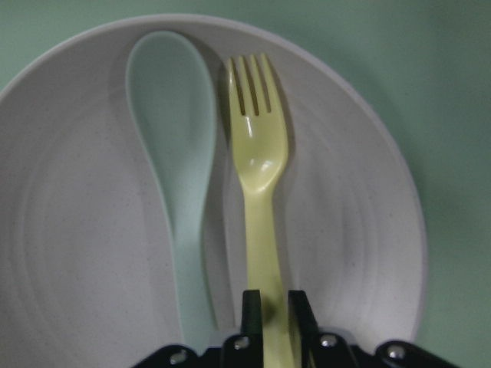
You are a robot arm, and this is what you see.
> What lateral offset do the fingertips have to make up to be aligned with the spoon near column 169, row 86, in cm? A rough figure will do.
5 centimeters left
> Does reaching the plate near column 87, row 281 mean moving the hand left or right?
left
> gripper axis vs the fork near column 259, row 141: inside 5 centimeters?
no
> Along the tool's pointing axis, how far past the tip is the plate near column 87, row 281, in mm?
approx. 14 millimeters
